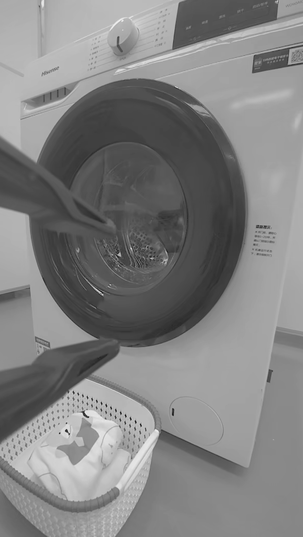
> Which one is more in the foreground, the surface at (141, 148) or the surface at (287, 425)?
The surface at (141, 148) is nearer the lens.
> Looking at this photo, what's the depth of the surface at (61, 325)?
The depth is 63.8 cm.
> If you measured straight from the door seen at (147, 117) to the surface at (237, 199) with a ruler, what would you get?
Roughly 22.0 cm in a straight line.
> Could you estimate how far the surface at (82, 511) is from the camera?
Looks like 27.5 cm.
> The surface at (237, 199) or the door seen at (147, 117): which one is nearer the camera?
The surface at (237, 199) is nearer the lens.
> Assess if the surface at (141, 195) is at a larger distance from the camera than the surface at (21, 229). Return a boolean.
false
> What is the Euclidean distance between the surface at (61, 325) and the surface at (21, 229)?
roughly 95.3 cm
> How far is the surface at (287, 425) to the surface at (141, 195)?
Somewhere around 66.3 cm.
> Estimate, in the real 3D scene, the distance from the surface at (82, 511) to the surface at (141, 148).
Just about 56.3 cm.
